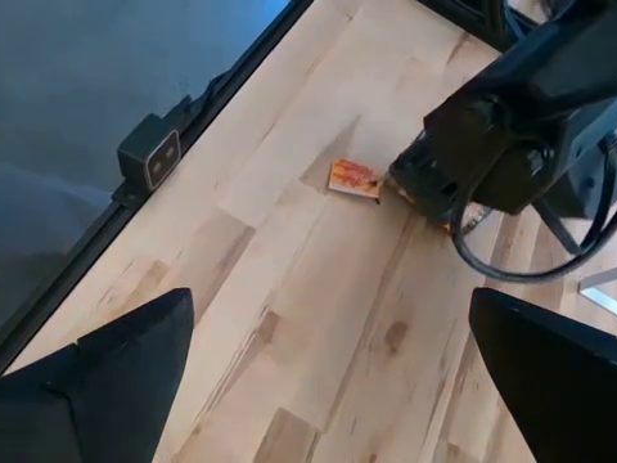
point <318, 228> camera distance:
39.5 cm
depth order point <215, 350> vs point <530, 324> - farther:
point <215, 350>
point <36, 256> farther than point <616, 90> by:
87.3 cm
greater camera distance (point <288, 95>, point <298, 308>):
point <288, 95>
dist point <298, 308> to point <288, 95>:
23.1 cm
